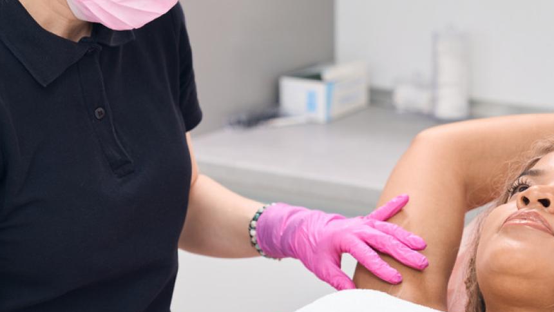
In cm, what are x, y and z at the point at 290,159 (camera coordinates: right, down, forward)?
(3, 1, 225)

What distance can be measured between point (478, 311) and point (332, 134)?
3.71ft

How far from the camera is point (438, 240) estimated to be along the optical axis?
1.41 meters

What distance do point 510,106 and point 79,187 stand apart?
1.58m

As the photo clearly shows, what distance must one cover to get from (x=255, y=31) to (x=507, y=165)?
1124 millimetres

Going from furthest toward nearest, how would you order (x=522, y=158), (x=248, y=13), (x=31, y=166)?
(x=248, y=13) → (x=522, y=158) → (x=31, y=166)

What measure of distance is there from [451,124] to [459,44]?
1021mm

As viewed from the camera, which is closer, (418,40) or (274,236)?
(274,236)

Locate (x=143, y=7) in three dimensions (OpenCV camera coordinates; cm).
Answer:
(-17, -19, 126)

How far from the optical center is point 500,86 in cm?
258

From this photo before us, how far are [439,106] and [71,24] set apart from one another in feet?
4.65

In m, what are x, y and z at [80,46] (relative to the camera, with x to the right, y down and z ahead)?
(-0.25, -0.14, 1.27)

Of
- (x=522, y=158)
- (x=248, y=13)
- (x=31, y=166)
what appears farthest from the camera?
(x=248, y=13)

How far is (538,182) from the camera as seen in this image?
4.36 feet

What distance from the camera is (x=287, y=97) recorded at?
8.59 ft

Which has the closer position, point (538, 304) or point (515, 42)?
point (538, 304)

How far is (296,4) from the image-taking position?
8.68ft

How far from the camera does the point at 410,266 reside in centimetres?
136

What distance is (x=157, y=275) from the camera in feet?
4.61

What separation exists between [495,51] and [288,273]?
3.14 ft

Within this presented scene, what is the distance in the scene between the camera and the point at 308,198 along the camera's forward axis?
85.4 inches

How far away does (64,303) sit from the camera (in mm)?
1302

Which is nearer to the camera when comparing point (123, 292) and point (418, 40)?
point (123, 292)
